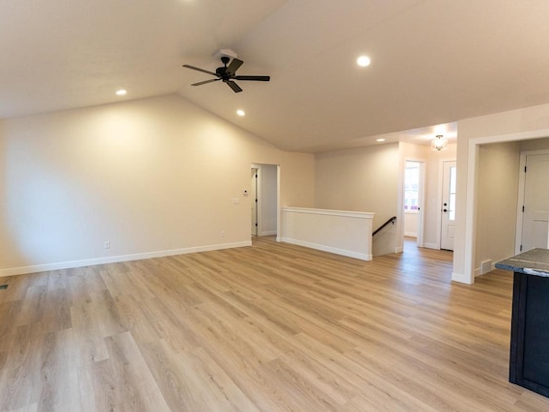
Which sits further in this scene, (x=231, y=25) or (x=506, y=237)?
(x=506, y=237)

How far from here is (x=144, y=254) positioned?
19.9 feet

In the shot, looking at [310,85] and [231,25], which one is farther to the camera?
[310,85]

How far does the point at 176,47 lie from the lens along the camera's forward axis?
3729 millimetres

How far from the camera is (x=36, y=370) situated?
233 centimetres

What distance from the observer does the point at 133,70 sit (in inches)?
163

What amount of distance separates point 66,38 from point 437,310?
476cm

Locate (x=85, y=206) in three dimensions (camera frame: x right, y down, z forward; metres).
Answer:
(-3.46, 0.02, 5.48)

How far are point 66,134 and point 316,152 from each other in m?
5.83

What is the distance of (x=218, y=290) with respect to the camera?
4.18 metres

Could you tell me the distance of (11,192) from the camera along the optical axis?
4866 mm

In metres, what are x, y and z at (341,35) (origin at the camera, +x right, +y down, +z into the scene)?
(0.76, -1.95, 3.43)

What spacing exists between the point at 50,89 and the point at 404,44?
4.43m

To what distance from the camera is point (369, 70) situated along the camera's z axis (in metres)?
3.90

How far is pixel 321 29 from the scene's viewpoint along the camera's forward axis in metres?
3.41

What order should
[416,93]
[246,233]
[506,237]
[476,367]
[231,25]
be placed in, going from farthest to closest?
1. [246,233]
2. [506,237]
3. [416,93]
4. [231,25]
5. [476,367]

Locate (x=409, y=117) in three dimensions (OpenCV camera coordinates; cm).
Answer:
(216, -141, 480)

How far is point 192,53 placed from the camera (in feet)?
13.3

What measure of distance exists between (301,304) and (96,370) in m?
2.18

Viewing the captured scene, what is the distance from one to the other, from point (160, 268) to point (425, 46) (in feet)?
16.7

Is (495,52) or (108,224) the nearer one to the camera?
(495,52)

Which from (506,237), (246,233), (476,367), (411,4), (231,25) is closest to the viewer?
(476,367)

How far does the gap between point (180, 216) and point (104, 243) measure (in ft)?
4.99
